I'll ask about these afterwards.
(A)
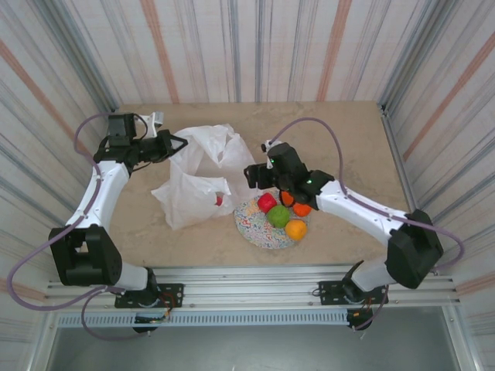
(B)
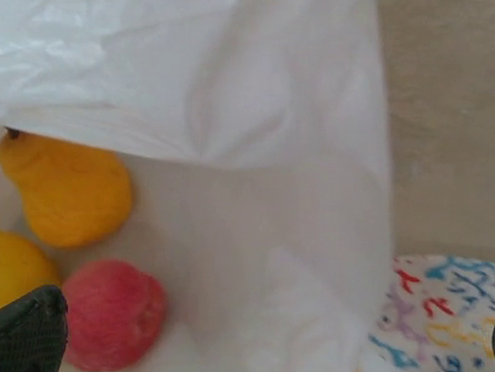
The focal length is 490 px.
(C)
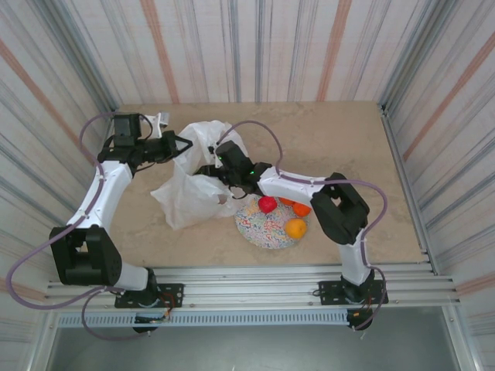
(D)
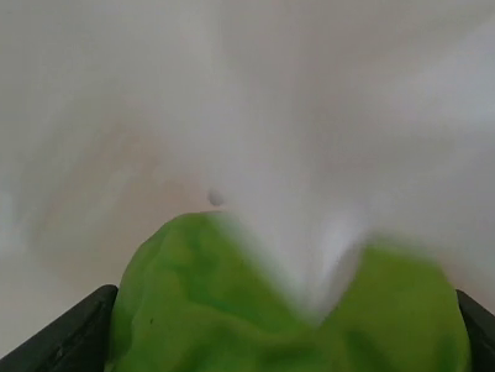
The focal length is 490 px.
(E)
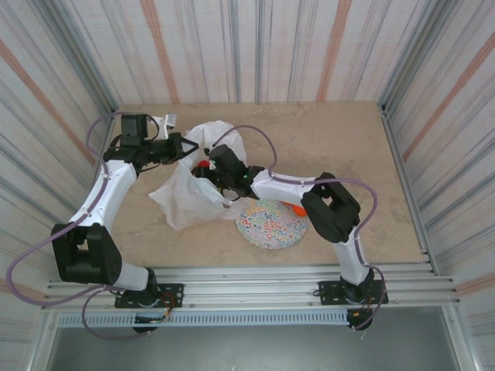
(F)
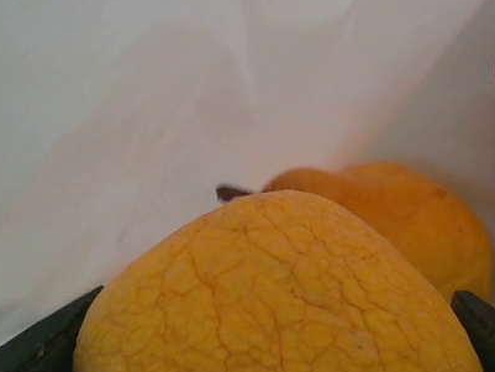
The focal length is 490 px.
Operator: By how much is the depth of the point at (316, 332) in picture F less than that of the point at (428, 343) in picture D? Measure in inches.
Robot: 0.8 inches
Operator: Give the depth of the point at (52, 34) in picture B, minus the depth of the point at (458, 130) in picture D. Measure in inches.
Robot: -2.8 inches
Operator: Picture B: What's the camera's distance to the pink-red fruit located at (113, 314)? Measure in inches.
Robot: roughly 10.4 inches
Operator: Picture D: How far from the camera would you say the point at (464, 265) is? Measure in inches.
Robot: roughly 7.3 inches
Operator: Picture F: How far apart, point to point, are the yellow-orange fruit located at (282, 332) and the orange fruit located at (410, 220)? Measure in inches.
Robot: roughly 3.7 inches
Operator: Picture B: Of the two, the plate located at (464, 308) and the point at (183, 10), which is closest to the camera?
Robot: the point at (183, 10)
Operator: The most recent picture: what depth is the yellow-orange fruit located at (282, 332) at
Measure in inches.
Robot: roughly 2.9 inches
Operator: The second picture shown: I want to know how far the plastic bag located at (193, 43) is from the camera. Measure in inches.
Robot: roughly 5.3 inches
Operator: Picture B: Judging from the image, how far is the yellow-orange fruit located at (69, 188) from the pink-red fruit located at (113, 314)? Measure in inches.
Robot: roughly 3.2 inches
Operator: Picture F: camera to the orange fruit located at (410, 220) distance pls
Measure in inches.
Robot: roughly 6.1 inches
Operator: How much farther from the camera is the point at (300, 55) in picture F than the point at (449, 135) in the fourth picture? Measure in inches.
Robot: 2.2 inches
